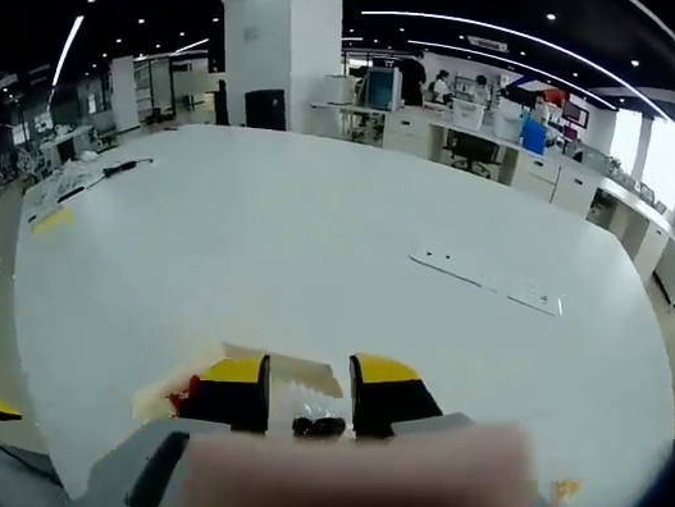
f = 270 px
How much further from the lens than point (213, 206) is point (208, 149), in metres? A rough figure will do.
0.4 m
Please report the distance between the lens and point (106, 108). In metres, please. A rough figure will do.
4.3 m
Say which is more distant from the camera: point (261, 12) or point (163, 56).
point (163, 56)
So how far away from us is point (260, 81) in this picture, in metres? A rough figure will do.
2.4 m
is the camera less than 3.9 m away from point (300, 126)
yes
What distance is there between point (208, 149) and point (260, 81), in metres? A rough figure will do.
2.2 m
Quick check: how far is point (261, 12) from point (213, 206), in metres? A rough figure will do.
2.9 m
